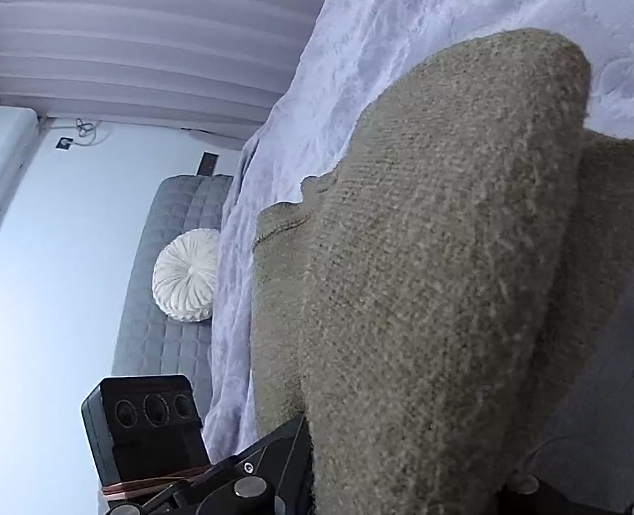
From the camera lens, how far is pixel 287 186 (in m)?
1.098

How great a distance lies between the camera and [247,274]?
1.238 metres

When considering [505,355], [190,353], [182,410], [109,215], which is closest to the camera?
[505,355]

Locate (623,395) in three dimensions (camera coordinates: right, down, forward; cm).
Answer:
(11.4, 5.0, 12.2)

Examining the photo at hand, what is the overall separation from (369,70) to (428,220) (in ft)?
1.770

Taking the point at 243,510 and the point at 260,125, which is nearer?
the point at 243,510

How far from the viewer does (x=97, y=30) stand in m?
1.679

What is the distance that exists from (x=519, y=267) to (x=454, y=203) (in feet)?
0.047

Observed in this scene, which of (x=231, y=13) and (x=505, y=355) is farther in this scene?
(x=231, y=13)

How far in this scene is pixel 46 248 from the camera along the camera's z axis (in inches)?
71.79

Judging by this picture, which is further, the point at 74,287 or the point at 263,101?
the point at 263,101

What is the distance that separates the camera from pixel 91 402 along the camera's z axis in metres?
0.228

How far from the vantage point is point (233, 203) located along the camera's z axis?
1649 millimetres

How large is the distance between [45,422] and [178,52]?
1.775 m

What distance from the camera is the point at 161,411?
0.856 feet

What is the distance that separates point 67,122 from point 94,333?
1386mm

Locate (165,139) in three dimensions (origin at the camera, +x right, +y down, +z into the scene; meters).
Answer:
(-0.915, -0.709, 2.359)

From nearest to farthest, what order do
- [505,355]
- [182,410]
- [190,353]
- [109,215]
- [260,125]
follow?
1. [505,355]
2. [182,410]
3. [190,353]
4. [109,215]
5. [260,125]

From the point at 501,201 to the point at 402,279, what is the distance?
20 mm

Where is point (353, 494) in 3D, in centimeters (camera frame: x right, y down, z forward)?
(0.5, 3.8, 6.1)

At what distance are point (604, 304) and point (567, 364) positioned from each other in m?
0.014

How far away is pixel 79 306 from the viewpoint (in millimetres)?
1737

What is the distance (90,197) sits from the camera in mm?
2025
